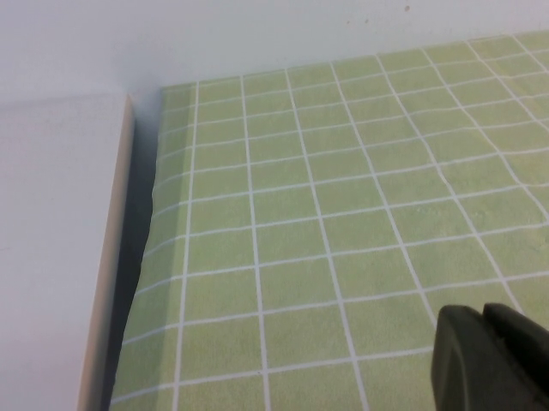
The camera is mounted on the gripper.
pixel x=27, y=137 depth estimate ... 53.7 cm
pixel x=293, y=283-pixel x=340, y=99 closer to camera ... pixel x=293, y=283
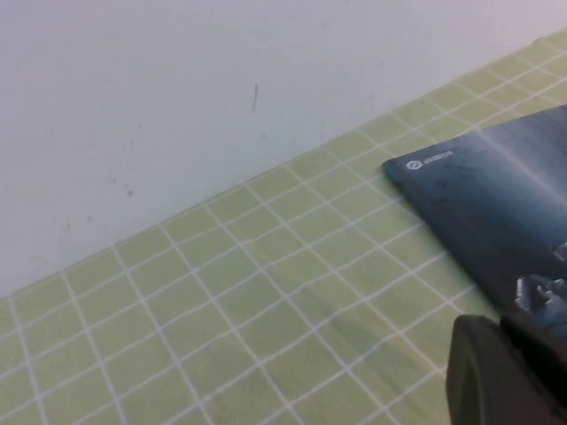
pixel x=11, y=374 depth estimate ... 43.6 cm
